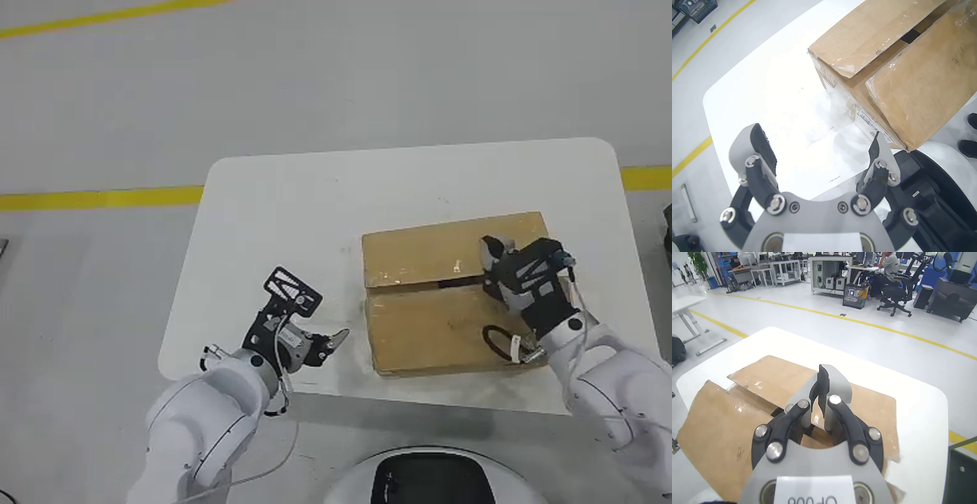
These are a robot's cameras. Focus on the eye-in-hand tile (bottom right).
Between the point at (720, 338) and the white tag located at (814, 490), the one more in the foreground is the white tag located at (814, 490).
From the viewpoint of this photo, the point at (767, 289) is 383 centimetres away.
Relative to the point at (719, 334), the point at (727, 315) is further back by 55 centimetres.
From the lens, the point at (859, 263) is about 238 centimetres away.
The camera sees the point at (766, 305) at a depth of 272 centimetres.
